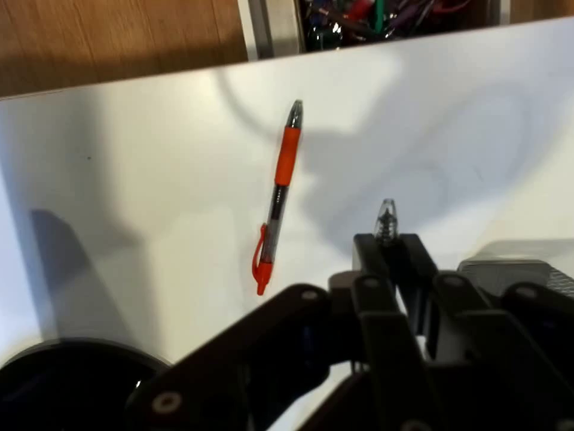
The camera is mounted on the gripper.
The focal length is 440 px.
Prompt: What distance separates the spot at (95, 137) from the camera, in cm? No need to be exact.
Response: Approximately 29cm

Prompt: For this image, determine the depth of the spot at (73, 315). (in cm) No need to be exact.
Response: Approximately 34cm

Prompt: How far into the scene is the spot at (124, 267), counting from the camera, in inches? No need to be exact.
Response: Approximately 13in

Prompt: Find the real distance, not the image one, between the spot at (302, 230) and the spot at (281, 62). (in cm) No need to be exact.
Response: Approximately 11cm

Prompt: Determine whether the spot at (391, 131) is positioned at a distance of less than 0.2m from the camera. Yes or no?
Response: No

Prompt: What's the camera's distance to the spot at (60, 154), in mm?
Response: Approximately 289mm

